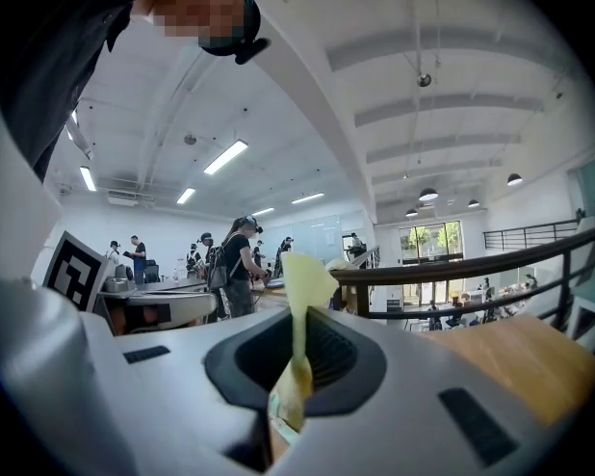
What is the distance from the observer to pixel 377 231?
19.231 feet

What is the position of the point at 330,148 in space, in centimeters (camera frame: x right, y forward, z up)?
(34.7, 135.8, 94.0)

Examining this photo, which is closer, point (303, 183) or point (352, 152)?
point (352, 152)

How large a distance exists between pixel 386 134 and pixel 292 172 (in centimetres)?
288.1

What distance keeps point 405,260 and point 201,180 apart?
319.91 inches

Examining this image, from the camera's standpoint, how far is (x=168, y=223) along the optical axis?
390.0 cm

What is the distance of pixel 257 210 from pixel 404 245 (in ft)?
21.387

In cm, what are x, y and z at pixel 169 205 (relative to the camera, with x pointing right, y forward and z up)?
(-424.7, 386.5, 104.8)

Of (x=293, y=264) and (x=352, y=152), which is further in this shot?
(x=352, y=152)

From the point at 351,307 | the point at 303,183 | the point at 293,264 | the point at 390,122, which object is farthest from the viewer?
the point at 303,183

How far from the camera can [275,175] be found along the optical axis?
4.444 meters

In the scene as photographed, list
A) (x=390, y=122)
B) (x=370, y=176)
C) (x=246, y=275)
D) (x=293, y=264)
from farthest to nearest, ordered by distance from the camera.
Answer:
1. (x=370, y=176)
2. (x=390, y=122)
3. (x=246, y=275)
4. (x=293, y=264)

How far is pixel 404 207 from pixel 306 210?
4124mm

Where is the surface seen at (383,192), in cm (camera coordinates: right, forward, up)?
(340.6, 506.2, 180.5)

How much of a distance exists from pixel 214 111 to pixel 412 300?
7508 millimetres

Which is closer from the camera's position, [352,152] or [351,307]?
[351,307]

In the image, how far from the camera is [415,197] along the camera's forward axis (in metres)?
4.809

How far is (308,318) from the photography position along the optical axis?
90 mm

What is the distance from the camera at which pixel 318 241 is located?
17.709 ft

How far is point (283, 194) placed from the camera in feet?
18.320

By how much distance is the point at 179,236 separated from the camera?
416.8 cm

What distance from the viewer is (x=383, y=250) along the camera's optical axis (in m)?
5.643

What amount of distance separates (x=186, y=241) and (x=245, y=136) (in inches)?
156.11
